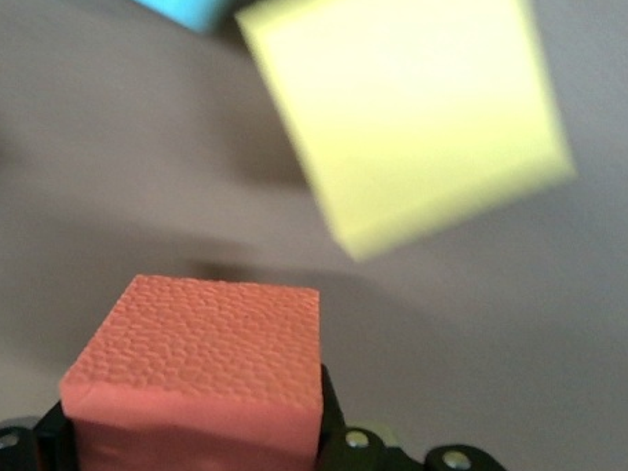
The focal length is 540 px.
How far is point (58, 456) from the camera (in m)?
0.117
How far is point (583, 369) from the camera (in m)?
0.221
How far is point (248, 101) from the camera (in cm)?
18.9
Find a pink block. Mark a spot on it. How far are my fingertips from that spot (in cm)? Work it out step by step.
Where the fingertips would meet: pixel (206, 406), depth: about 16.4 cm
Pink block: pixel (190, 397), depth: about 11.7 cm
Ahead = object depth - fingertip depth = 11.7 - 16.4 = -4.7 cm
Right of the fingertips: about 0.0 cm
Down from the fingertips: about -2.0 cm
Distance = sqrt(ahead^2 + right^2 + down^2) = sqrt((-4.7)^2 + 0.0^2 + (-2.0)^2) = 5.1 cm
